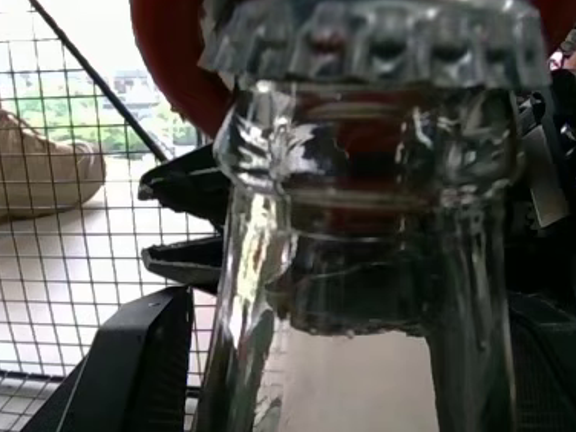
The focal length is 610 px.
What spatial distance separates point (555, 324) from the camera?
0.080 meters

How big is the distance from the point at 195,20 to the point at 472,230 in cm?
4.1

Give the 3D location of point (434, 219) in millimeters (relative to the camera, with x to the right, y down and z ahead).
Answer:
(17, 1, 72)

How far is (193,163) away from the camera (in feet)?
0.344

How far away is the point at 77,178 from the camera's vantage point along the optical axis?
0.642 meters

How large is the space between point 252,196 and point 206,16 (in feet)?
0.072

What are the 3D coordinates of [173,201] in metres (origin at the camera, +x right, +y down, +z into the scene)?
(-0.020, -0.002, 0.105)

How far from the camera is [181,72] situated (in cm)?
7.7

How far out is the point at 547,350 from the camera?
7.5cm

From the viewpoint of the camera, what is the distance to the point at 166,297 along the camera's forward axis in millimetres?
97

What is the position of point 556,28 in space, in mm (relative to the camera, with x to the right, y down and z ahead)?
(35, -24, 81)

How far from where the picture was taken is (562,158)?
12.4cm

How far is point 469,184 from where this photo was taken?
7.2 centimetres

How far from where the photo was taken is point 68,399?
67 mm
